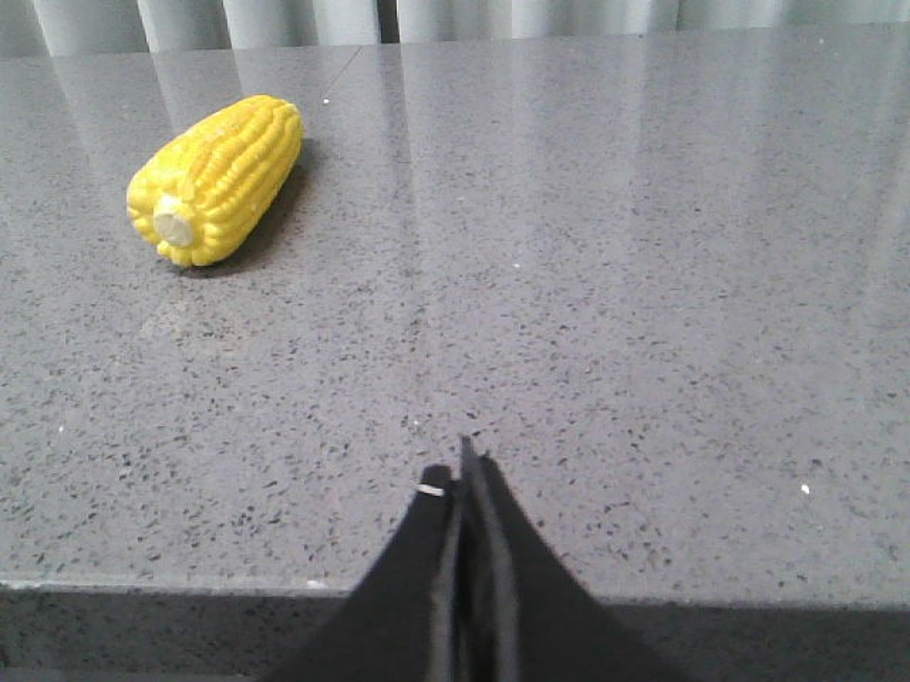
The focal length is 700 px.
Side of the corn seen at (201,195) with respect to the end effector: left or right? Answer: left
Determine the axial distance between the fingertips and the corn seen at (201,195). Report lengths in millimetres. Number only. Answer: 191
